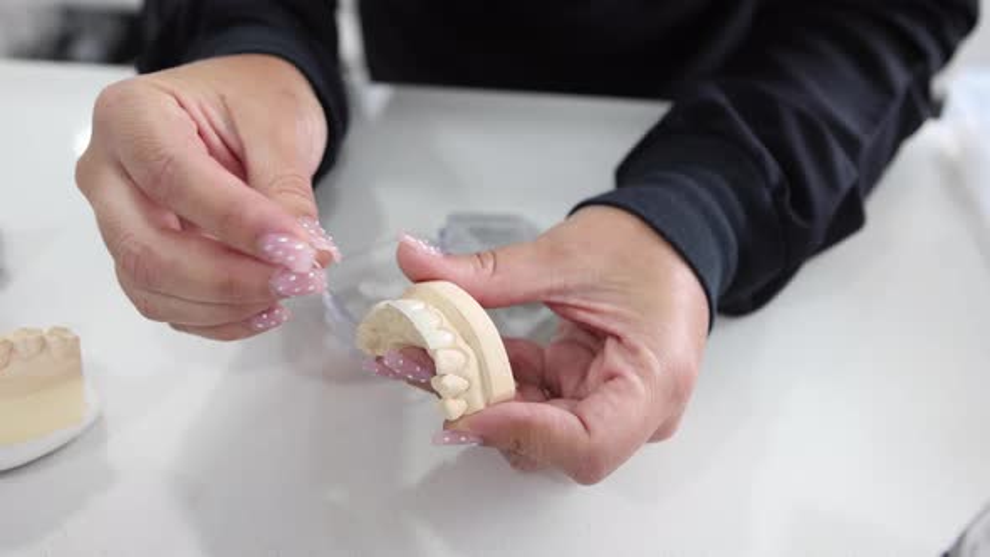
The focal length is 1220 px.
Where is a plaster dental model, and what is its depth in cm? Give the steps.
Location: (445, 343)
Opposite edges: (386, 301), (512, 395)
Size in pixels = √((512 − 386)² + (395 − 301)²) = 157 px
Actual size ≈ 5.5 cm
Depth = focal length × actual size / size in pixels = 1220 × 5.5 / 157 = 42.7 cm
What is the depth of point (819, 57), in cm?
57.1
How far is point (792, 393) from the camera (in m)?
0.497
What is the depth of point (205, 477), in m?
0.447
